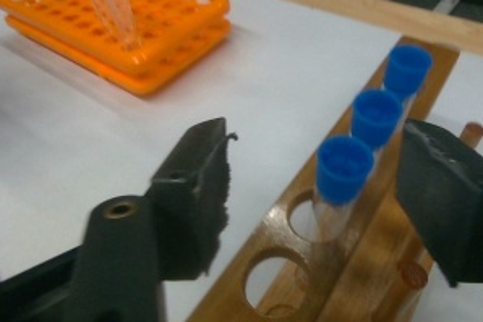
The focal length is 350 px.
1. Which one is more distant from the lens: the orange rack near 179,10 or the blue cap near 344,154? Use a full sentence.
Checking the orange rack near 179,10 against the blue cap near 344,154, the farther from the camera turns out to be the orange rack.
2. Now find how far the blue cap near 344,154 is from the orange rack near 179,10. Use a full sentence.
In the real scene, the orange rack near 179,10 and the blue cap near 344,154 are separated by 275 millimetres, point to point.
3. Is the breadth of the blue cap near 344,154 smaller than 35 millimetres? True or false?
True.
